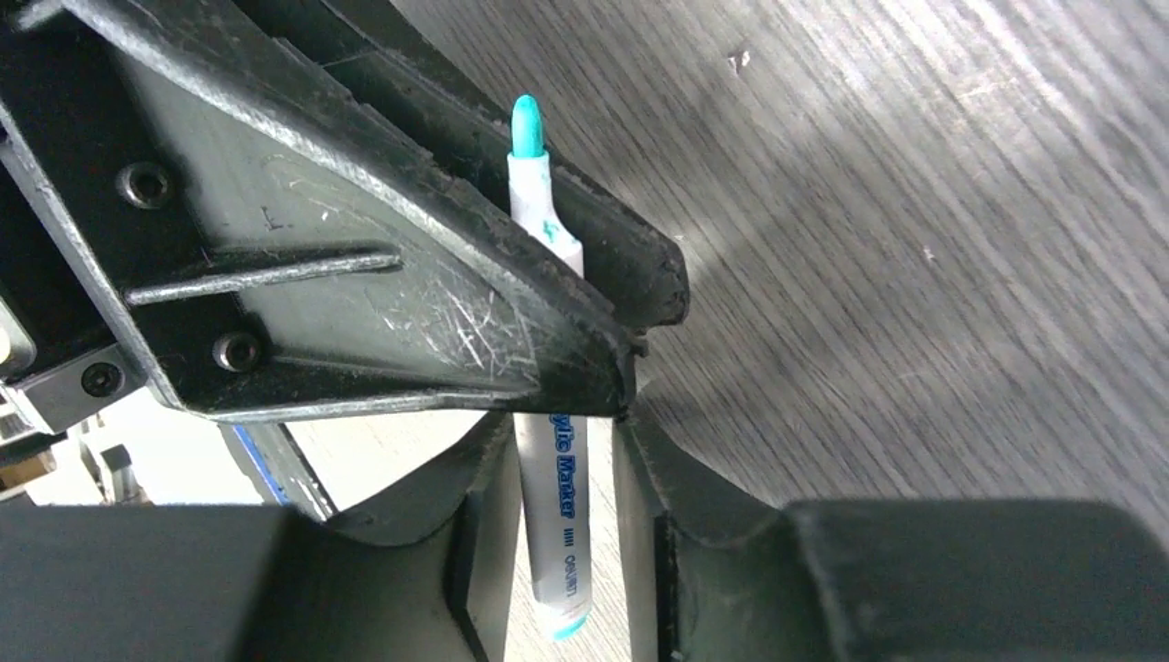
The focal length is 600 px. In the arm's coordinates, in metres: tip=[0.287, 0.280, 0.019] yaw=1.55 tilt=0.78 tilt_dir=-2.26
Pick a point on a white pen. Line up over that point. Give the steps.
White pen: pixel (558, 510)
Going straight down, the gripper lands at: (588, 395)
Error right in the picture ≈ 0.021 m (as if seen from straight overhead; perspective puts the point's pixel left of the landing spot)
Error up in the picture ≈ -0.001 m
Picture right, in the arm's axes = (cos(yaw), sin(yaw)) = (cos(1.55), sin(1.55)) = (0.021, 1.000)
Picture up, in the arm's axes = (-sin(yaw), cos(yaw)) = (-1.000, 0.021)
Move = error right × picture right + error up × picture up = 0.021 × (0.021, 1.000) + (-0.001) × (-1.000, 0.021) = (0.001, 0.021) m
Goal = tip + move = (0.287, 0.280) + (0.001, 0.021) = (0.288, 0.301) m
Distance to move = √(0.001² + 0.021²) = 0.021 m
Already lined up (within 0.02 m)? 0.021 ≥ 0.02, so no
